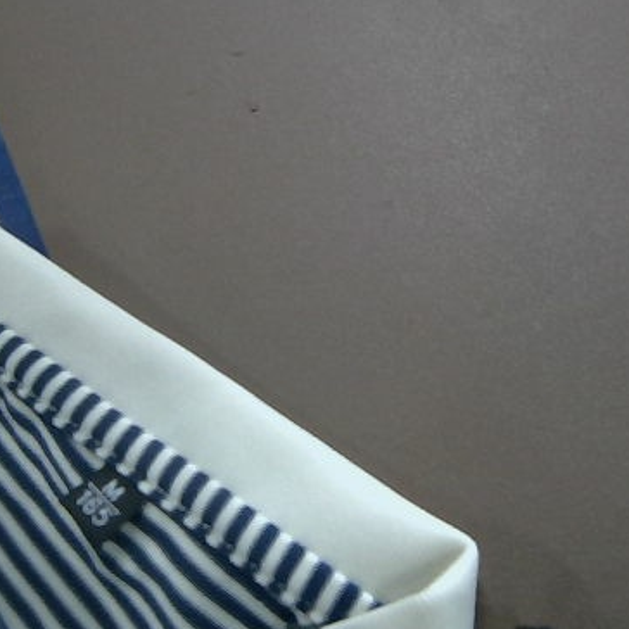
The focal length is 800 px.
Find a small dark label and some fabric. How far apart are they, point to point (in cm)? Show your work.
Small dark label: pixel (104, 501), depth ≈ 17.9 cm
Fabric: pixel (35, 479), depth ≈ 18.6 cm
Difference in the image plane ≈ 1.8 cm
Depth difference = 18.6 - 17.9 = 0.7 cm
Total distance = √(difference in the image plane² + depth difference²) = √(1.8² + 0.7²) = 1.9 cm
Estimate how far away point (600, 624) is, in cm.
15.7
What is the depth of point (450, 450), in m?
0.177
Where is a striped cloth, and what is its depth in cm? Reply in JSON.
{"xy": [85, 540], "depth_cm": 17.9}
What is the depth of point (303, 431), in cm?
17.7
